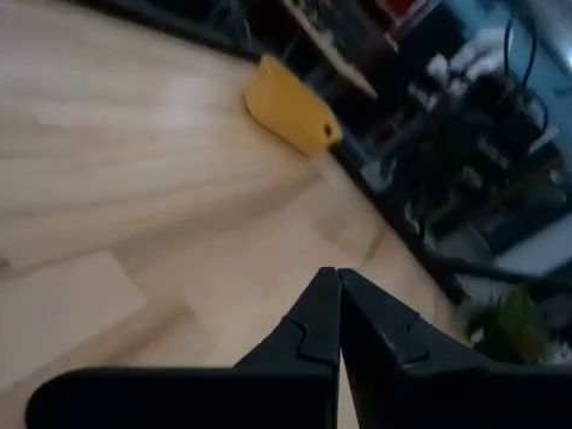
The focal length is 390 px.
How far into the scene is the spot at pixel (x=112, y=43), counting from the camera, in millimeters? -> About 389 millimeters.
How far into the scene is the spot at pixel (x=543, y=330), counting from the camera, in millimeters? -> About 577 millimeters.
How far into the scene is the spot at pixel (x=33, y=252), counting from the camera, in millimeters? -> About 200 millimeters.
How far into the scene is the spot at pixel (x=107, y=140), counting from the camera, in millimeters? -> About 295 millimeters.
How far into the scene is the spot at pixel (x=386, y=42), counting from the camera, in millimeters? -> About 3307 millimeters.
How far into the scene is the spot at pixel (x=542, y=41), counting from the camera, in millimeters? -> About 3470 millimeters.
